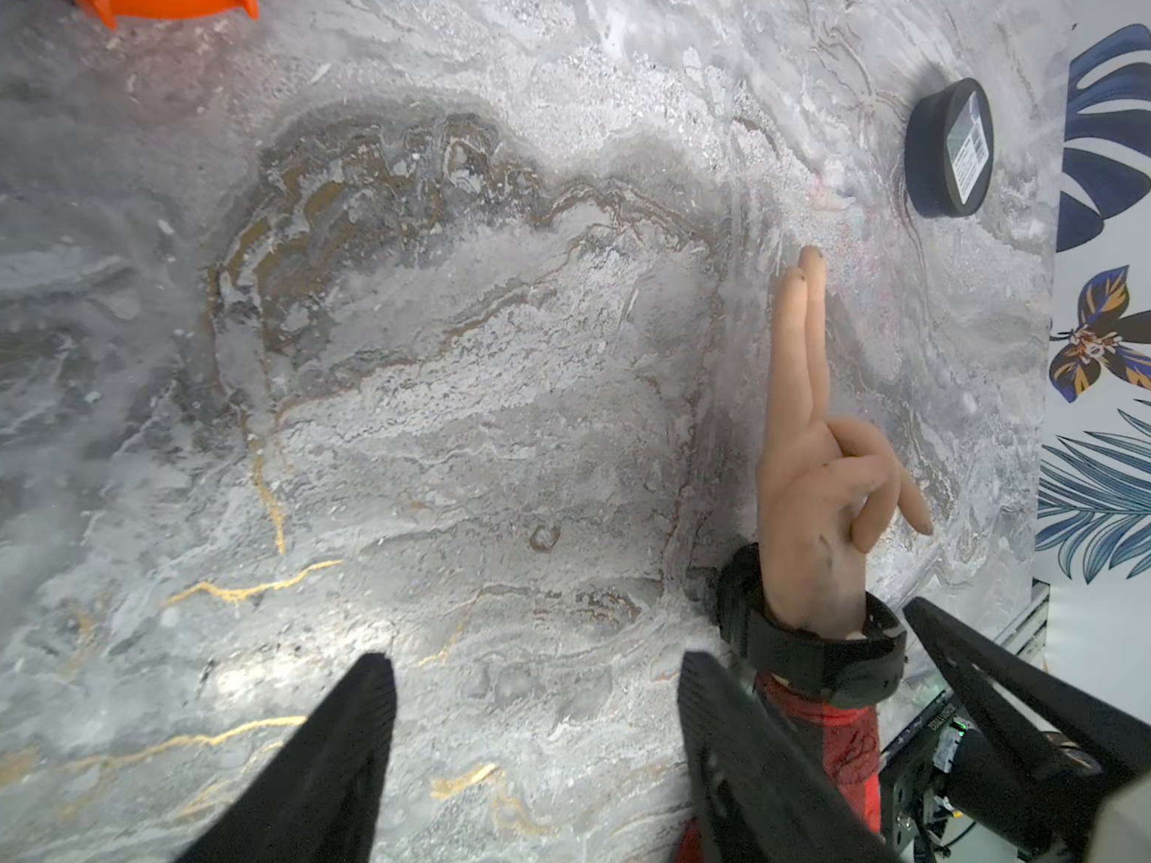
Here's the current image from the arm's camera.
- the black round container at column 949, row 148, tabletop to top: 2.1 cm
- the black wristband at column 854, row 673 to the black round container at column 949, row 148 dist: 30.8 cm
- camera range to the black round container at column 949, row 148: 31.9 cm
